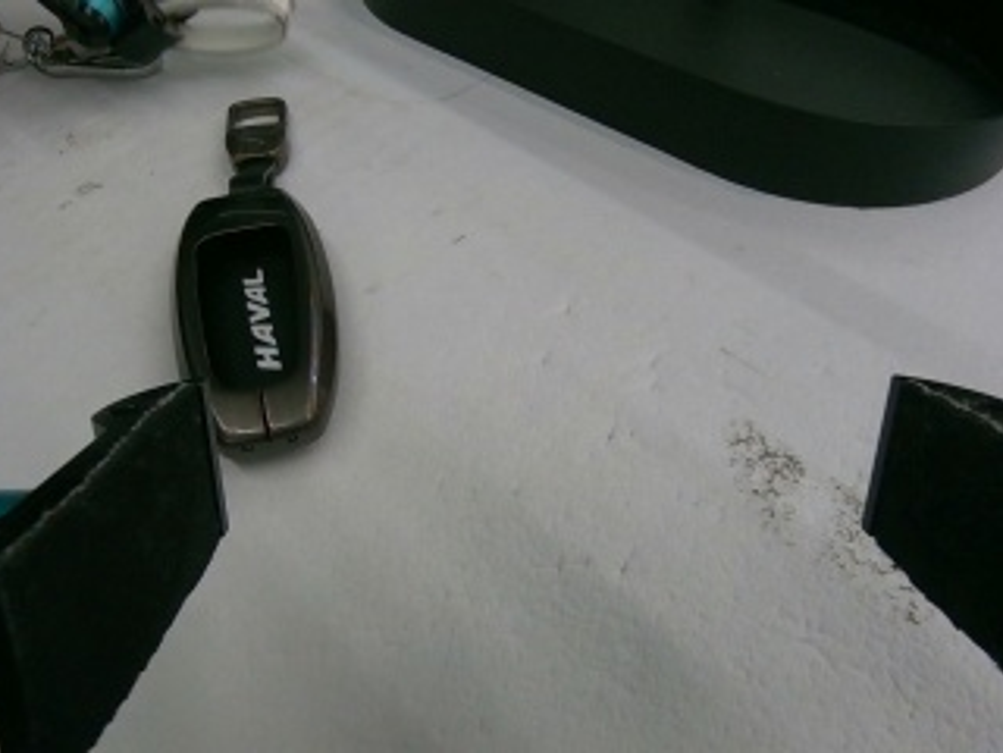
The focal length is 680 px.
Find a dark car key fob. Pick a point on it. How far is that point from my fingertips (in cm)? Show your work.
Where the fingertips would meet: pixel (523, 415), depth ≈ 11.2 cm
Dark car key fob: pixel (255, 305), depth ≈ 17.9 cm
Ahead = object depth − fingertip depth = 17.9 − 11.2 = 6.7 cm
Right of the fingertips ≈ -6.5 cm
Down from the fingertips ≈ -2.5 cm
Total distance = √(ahead² + right² + down²) = √(6.7² + (-6.5)² + (-2.5)²) = 9.7 cm
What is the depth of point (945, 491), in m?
0.081
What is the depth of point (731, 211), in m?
0.217
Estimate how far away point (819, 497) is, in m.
0.155
